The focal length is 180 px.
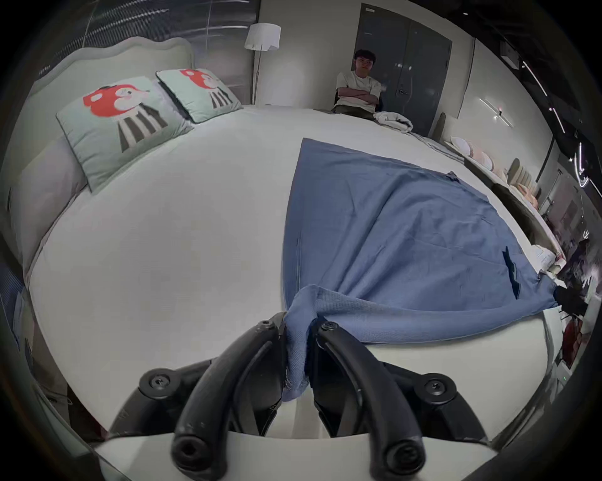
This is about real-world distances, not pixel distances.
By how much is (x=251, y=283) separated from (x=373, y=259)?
118 mm

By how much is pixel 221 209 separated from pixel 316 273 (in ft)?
0.47

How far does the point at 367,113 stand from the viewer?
1.16 metres

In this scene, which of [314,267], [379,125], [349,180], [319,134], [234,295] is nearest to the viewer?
[234,295]

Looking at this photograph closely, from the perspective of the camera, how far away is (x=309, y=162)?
30.4 cm

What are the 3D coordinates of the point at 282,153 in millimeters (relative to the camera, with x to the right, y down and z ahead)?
(-39, -177, 338)

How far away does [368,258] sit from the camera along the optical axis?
17.0cm

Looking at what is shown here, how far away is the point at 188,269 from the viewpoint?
5.93 inches

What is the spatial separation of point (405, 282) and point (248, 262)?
6.07 inches

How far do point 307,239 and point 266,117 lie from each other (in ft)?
2.30

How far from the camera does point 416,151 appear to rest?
56.2 centimetres

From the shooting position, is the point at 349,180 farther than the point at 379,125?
No

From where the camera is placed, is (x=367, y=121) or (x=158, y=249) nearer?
(x=158, y=249)

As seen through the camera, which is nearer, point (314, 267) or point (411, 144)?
point (314, 267)

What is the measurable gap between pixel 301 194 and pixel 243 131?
1.265 ft

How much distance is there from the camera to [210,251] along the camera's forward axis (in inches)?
6.58

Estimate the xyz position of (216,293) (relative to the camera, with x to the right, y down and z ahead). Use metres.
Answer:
(-0.074, 0.046, 0.140)

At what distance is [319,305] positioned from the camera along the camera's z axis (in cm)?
12.4

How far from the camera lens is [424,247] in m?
0.18

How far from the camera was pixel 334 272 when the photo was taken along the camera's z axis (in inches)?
6.33

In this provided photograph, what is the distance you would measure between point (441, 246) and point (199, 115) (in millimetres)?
918

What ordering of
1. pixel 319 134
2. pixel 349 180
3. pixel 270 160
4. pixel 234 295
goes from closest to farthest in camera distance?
pixel 234 295 < pixel 349 180 < pixel 270 160 < pixel 319 134

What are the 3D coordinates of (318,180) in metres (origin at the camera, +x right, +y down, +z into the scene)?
(0.026, -0.090, 0.261)
